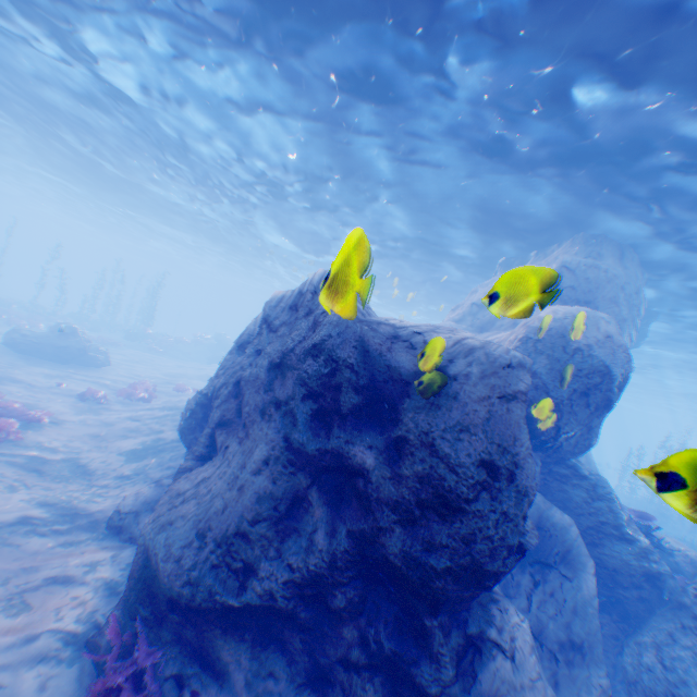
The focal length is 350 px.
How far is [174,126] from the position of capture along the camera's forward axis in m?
15.1

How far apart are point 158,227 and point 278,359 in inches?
1574

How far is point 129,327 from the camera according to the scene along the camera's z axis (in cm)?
4328

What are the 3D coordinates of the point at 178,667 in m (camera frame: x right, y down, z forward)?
(-2.39, 4.46, 4.88)

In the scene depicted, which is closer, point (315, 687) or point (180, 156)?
point (315, 687)

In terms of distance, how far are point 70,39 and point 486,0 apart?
13.4 meters

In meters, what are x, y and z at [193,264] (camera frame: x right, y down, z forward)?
(-27.29, -14.84, 61.28)

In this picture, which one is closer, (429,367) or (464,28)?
(429,367)

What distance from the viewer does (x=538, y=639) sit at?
643 centimetres

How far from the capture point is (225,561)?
504 centimetres

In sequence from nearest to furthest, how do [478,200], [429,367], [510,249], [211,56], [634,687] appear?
[429,367] → [634,687] → [211,56] → [478,200] → [510,249]

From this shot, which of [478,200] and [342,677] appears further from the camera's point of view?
[478,200]

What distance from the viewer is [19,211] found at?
2653 inches

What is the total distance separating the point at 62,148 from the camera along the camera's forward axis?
74.4ft

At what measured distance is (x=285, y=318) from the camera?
6.97 metres

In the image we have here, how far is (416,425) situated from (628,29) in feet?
26.7

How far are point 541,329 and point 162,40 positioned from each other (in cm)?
1318

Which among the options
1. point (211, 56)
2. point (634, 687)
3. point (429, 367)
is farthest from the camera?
point (211, 56)

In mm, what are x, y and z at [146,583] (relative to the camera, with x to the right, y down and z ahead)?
(-3018, 3507, 5207)

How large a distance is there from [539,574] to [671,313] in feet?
58.0

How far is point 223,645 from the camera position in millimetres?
4801

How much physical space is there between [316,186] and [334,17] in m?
8.69

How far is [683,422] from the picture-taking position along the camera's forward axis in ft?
201
